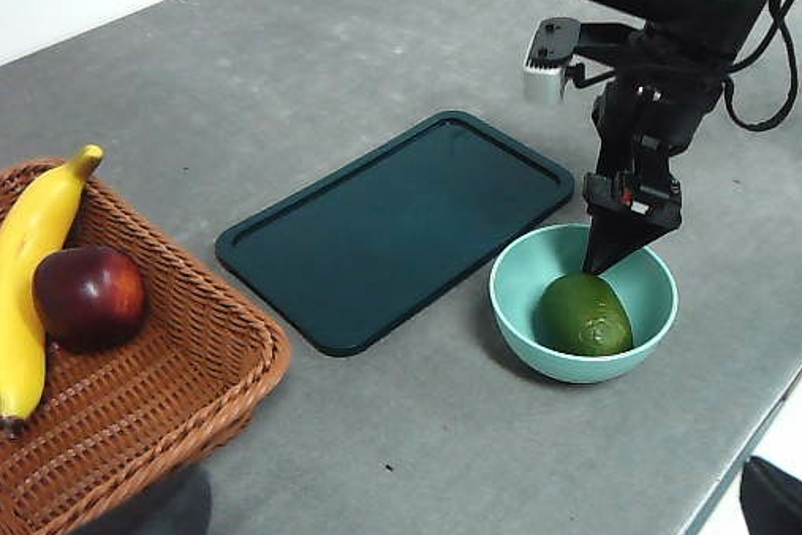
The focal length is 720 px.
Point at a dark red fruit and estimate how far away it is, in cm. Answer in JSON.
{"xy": [89, 296], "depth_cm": 44.2}
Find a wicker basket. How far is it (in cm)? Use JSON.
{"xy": [152, 387], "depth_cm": 46.2}
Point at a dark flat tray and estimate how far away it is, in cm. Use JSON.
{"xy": [389, 219], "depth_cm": 57.9}
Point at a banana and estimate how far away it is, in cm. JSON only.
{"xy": [16, 299], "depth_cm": 45.3}
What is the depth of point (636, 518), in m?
0.41
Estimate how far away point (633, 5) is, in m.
0.41
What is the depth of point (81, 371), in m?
0.47
